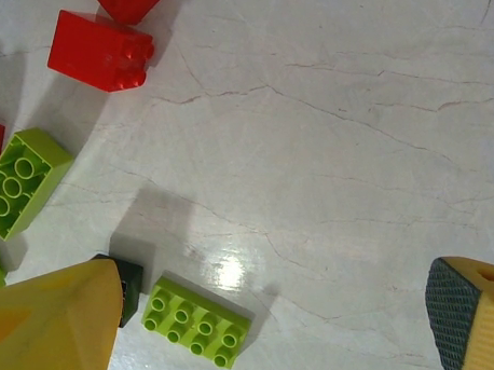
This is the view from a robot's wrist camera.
Query: If this photo were flipped top-to-bottom, would the lime-green brick near 192,320 be to the right or left of the green brick near 33,163?
Result: Right.
Query: Would a robot be mistaken if it reported that the lime-green brick near 192,320 appears right of the green brick near 33,163 in the camera image?
Result: No.
Query: With scissors working down from the picture's top, which of the lime-green brick near 192,320 or the green brick near 33,163 do they reach first?
Result: The green brick.
